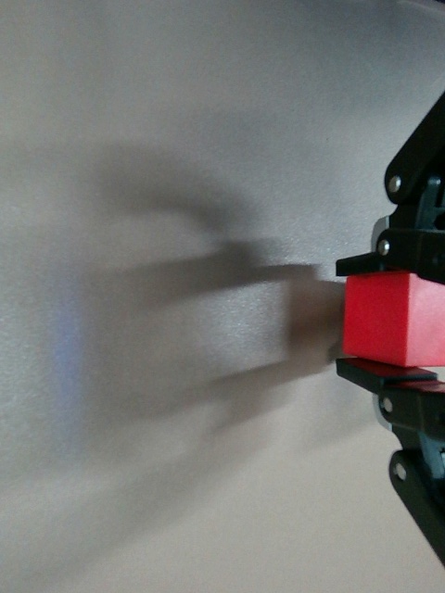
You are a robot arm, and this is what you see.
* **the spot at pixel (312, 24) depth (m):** 0.172
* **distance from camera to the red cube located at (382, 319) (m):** 0.136
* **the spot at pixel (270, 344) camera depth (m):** 0.156
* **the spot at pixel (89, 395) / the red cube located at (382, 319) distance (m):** 0.110
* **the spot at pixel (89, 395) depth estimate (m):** 0.123
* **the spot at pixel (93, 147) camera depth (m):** 0.126
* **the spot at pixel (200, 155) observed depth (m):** 0.144
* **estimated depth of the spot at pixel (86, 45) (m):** 0.126
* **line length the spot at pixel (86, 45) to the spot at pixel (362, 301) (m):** 0.140
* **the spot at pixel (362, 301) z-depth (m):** 0.146
